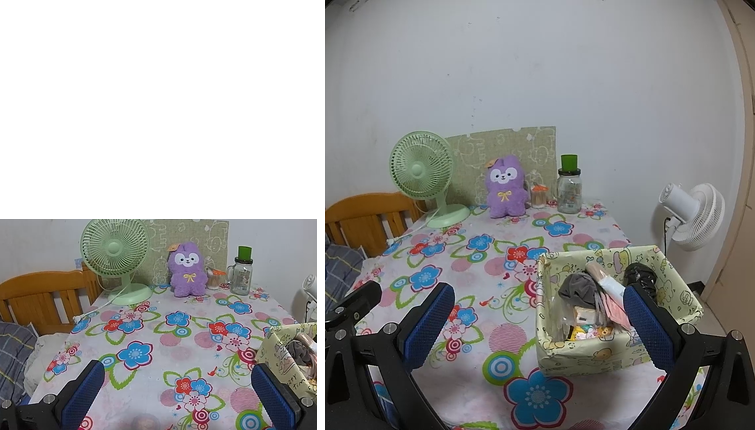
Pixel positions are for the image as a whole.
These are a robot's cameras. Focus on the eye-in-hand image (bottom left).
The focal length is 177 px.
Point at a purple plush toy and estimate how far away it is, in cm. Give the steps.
Location: (187, 270)
Endpoints: (170, 271), (204, 268)
Size in the image = sqrt((204 - 170)^2 + (271 - 268)^2) = 34 px
Real size: about 12.9 cm
Depth = focal length * real size / size in the image = 177 * 12.9 / 34 = 67.2 cm
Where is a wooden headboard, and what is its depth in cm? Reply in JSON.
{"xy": [40, 297], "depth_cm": 72.2}
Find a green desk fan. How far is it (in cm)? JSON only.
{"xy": [118, 254], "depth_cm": 48.4}
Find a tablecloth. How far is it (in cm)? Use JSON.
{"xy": [146, 369], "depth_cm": 35.2}
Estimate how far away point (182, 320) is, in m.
0.51
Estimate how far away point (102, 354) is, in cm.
38.7
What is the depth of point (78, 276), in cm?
69.0
